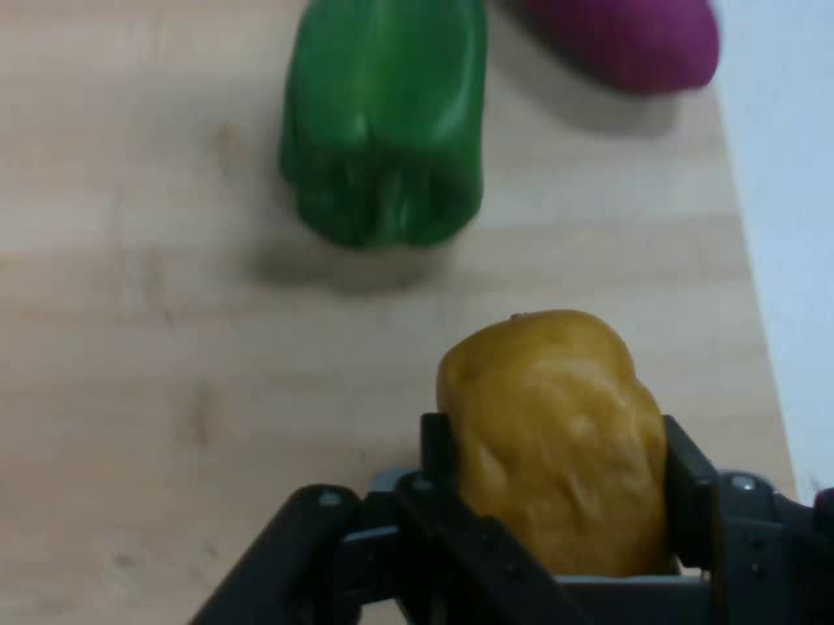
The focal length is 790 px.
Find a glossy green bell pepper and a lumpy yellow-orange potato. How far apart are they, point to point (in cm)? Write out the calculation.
Glossy green bell pepper: pixel (382, 124), depth ≈ 23.8 cm
Lumpy yellow-orange potato: pixel (554, 436), depth ≈ 15.1 cm
Difference in the image plane ≈ 8.9 cm
Depth difference = 23.8 − 15.1 = 8.7 cm
Straight-line distance = √(difference in the image plane² + depth difference²) = √(8.9² + 8.7²) = 12.4 cm
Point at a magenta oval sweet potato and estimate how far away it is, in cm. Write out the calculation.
Pixel: (626, 38)
Edges: (549, 48), (719, 48)
Apparent size = 719 − 549 = 170 px
True size ≈ 6.4 cm
Distance from the camera = focal length × true size ÷ apparent size = 790 × 6.4 ÷ 170 = 29.7 cm
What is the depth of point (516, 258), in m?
0.291
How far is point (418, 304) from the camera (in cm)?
28.5
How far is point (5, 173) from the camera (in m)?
0.295
